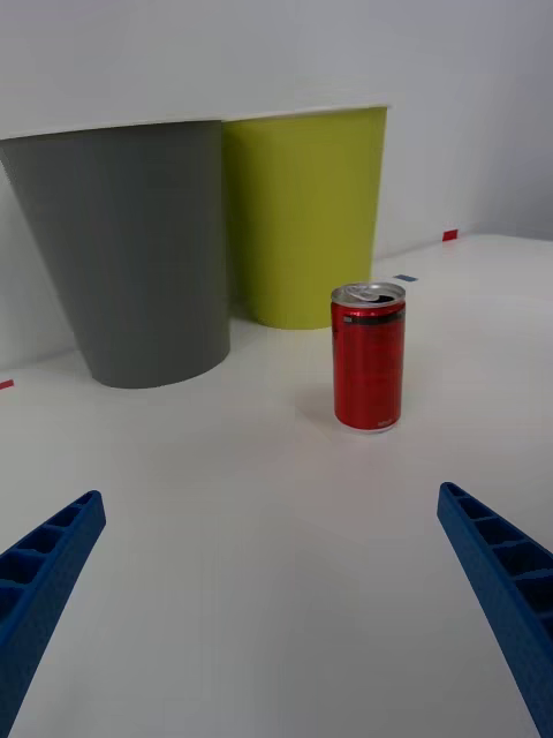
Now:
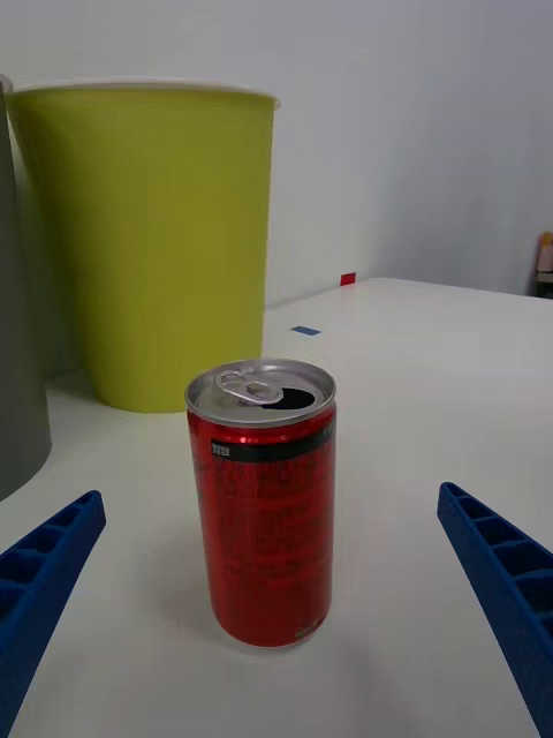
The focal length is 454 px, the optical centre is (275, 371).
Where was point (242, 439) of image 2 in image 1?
[358, 314]
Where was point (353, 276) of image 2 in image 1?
[455, 232]
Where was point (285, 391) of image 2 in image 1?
[380, 296]
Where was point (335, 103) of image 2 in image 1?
[446, 78]
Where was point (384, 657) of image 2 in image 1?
[425, 438]
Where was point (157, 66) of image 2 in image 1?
[300, 74]
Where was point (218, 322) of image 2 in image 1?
[340, 267]
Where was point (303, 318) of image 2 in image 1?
[405, 268]
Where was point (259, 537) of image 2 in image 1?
[363, 365]
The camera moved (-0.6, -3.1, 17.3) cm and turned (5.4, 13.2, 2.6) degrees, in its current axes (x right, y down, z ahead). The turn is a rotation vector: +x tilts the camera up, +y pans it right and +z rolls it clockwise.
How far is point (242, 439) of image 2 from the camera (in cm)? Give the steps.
Same point in image 1: (358, 314)
Lens distortion: small
With the camera's turn undone = (358, 314) rotated by (-5.4, -13.2, -2.6) degrees = (251, 356)
Disparity in y = 356 - 439 = -83 px
Pixels from centre = 356 - 371 = -15 px
Depth = (focal length * move down - pixels from centre * move ahead) / disparity = (454 * (-3.1) - (-15) * 17.3) / (-83) = (-1407.4 - (-259.5)) / (-83) = -1147.9 / (-83) = 13.8 cm
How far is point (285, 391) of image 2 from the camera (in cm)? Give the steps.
Same point in image 1: (380, 296)
Lens distortion: small
With the camera's turn undone = (380, 296) rotated by (-5.4, -13.2, -2.6) degrees = (271, 339)
Disparity in y = 339 - 391 = -52 px
Pixels from centre = 339 - 371 = -32 px
Depth = (focal length * move down - pixels from centre * move ahead) / disparity = (454 * (-3.1) - (-32) * 17.3) / (-52) = (-1407.4 - (-553.6)) / (-52) = -853.8 / (-52) = 16.4 cm
